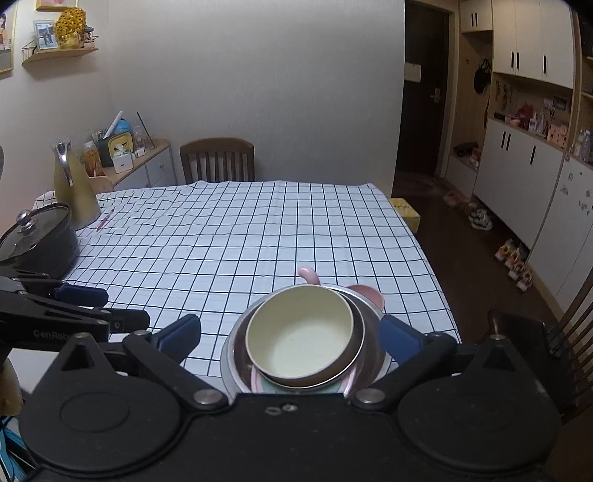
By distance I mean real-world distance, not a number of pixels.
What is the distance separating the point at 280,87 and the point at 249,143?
1.084ft

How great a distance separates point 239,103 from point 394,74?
80.4cm

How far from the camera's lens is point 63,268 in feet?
1.57

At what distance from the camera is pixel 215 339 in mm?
383

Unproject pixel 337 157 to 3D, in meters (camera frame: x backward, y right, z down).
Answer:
(-1.407, 0.247, -0.508)

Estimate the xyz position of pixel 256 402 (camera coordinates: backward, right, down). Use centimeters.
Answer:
(-5.5, -0.8, 3.4)

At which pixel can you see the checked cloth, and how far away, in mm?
(236, 238), 607 mm

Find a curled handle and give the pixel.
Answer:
[307, 275]

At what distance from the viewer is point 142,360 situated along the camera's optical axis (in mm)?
67

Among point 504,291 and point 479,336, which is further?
point 504,291

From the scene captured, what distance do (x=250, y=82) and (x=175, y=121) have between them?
458 millimetres

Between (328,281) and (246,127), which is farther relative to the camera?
(246,127)

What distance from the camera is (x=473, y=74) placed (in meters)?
2.01

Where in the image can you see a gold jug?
(73, 185)

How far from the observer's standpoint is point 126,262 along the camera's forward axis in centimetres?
53.7

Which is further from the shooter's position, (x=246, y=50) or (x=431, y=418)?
(x=246, y=50)

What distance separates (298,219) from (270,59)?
3.170 feet

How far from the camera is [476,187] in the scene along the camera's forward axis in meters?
2.16

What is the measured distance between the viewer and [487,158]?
191.8 centimetres

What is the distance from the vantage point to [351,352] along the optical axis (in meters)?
0.23
